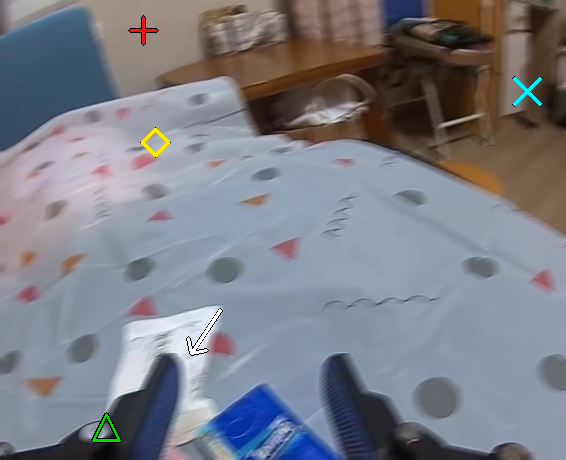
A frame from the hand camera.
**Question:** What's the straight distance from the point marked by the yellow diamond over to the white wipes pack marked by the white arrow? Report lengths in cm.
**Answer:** 46cm.

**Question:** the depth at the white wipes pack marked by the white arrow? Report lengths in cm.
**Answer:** 24cm.

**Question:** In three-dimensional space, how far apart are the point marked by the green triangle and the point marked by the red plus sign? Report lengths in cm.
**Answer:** 126cm.

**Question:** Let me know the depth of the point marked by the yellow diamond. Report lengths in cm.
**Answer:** 59cm.

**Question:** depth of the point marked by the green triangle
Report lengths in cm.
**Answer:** 7cm.

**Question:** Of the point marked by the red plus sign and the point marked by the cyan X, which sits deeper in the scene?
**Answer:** The point marked by the cyan X.

